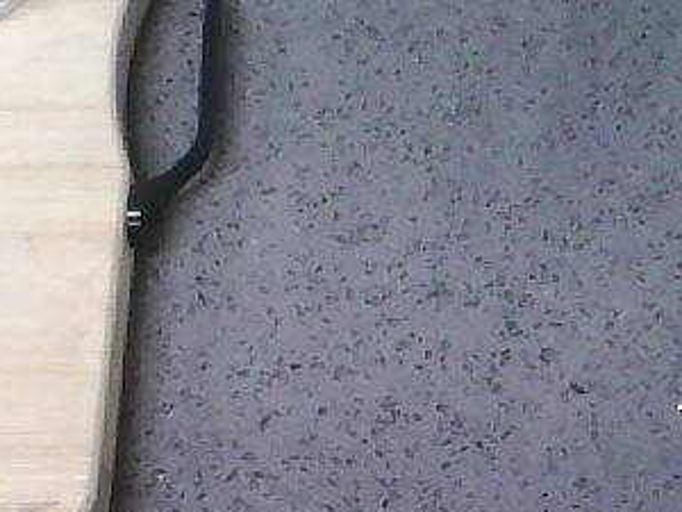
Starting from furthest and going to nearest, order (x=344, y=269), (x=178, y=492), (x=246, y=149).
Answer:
1. (x=246, y=149)
2. (x=344, y=269)
3. (x=178, y=492)

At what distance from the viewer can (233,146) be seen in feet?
1.059

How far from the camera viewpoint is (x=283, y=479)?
0.890 ft

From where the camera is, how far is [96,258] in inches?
11.18

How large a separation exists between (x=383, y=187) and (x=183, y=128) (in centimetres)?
6.1

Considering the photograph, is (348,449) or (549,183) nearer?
(348,449)

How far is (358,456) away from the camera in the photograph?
274 millimetres

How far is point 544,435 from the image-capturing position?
27.6cm

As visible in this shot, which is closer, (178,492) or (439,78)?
(178,492)

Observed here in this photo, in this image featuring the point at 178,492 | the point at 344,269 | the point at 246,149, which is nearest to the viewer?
the point at 178,492

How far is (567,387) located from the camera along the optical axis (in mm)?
283

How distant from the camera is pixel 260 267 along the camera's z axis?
0.990 feet

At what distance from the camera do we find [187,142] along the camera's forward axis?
32.3 cm

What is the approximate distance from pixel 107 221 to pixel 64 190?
0.052 feet

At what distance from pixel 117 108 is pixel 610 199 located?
0.138 m

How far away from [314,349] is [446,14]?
4.67 inches

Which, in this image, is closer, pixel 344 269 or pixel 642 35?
pixel 344 269

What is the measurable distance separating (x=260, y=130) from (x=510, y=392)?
0.106m

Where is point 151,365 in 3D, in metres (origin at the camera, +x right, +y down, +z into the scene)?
(-0.050, 0.028, 0.289)

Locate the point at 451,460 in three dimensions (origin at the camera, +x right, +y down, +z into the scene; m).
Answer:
(0.027, 0.051, 0.273)

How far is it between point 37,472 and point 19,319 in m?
0.041

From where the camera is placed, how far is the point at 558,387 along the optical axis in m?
0.283

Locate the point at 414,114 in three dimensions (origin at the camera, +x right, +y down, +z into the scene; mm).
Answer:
(21, -41, 327)
